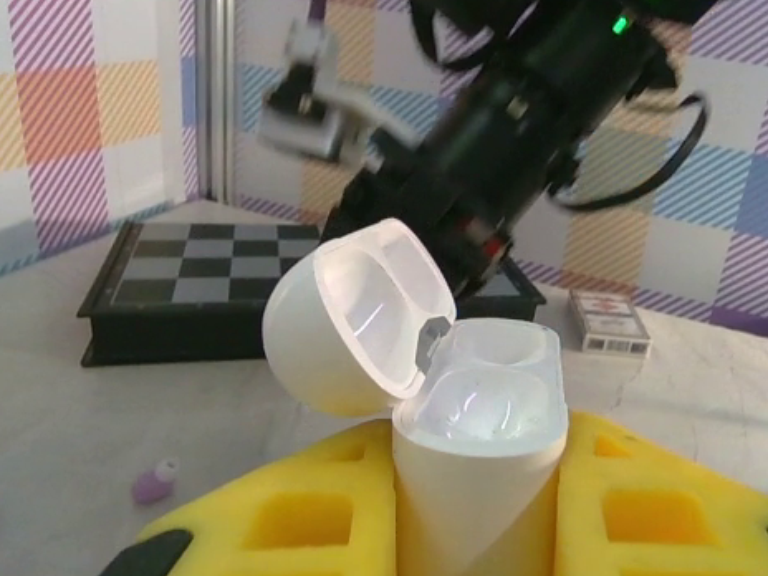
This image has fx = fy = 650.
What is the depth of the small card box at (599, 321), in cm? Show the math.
Real span ≈ 6.2 cm
Opposite edges: (575, 319), (644, 326)
Apparent span = √((644 - 575)² + (326 - 319)²) = 69 px
Depth = focal length · real span / apparent span = 650 · 6.2 / 69 = 58.4 cm
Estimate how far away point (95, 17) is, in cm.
65.3
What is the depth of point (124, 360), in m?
0.467
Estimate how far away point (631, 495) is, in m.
0.070
